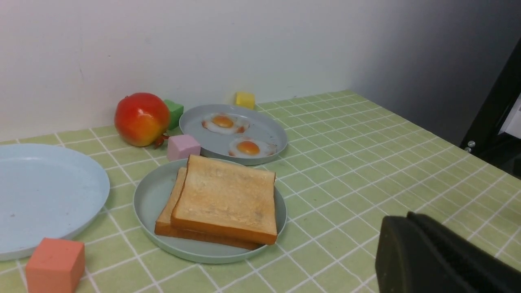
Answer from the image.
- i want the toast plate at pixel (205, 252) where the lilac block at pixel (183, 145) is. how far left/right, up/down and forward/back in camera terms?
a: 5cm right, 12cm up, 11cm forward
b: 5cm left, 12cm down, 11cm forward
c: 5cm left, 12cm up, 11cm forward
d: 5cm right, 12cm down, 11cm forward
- c
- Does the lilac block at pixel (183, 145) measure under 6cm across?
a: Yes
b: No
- a
